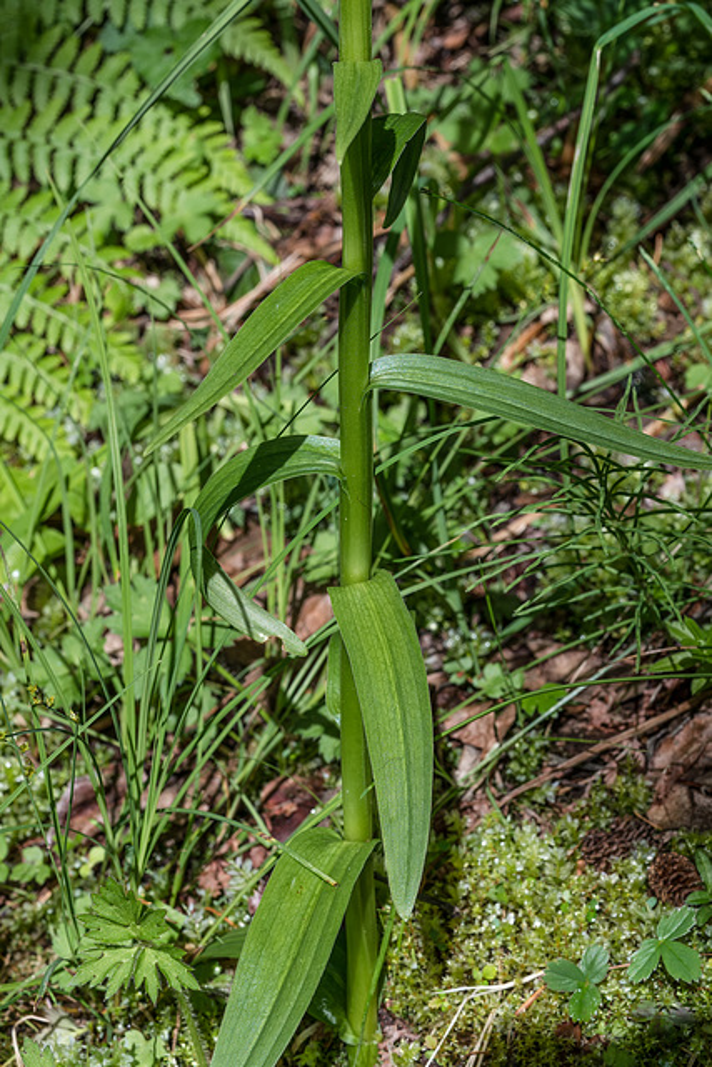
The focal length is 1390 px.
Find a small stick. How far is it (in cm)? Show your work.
Pixel: (604, 747)
Endpoints: (499, 802), (702, 697)
Apparent size = √((702 − 499)² + (802 − 697)²) = 229 px
True size ≈ 11.9 cm
Depth = focal length × true size ÷ apparent size = 1390 × 11.9 ÷ 229 = 72.2 cm
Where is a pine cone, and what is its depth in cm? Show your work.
Pixel: (614, 842)
Endpoints: (582, 857), (647, 826)
Apparent size = √((647 − 582)² + (857 − 826)²) = 72 px
True size ≈ 3.6 cm
Depth = focal length × true size ÷ apparent size = 1390 × 3.6 ÷ 72 = 69.5 cm
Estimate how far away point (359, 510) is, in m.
0.55
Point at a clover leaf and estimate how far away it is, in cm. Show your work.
Pixel: (581, 981)
Endpoints: (574, 1021), (589, 946)
Apparent size = √((589 − 574)² + (1021 − 946)²) = 76 px
True size ≈ 3.5 cm
Depth = focal length × true size ÷ apparent size = 1390 × 3.5 ÷ 76 = 64.0 cm
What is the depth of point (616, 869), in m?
0.69
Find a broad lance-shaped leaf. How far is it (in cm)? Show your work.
Pixel: (392, 724)
Endpoints: (376, 574), (409, 914)
Apparent size = √((409 − 376)² + (914 − 574)²) = 342 px
True size ≈ 12.8 cm
Depth = focal length × true size ÷ apparent size = 1390 × 12.8 ÷ 342 = 52.0 cm
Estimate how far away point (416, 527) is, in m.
0.80
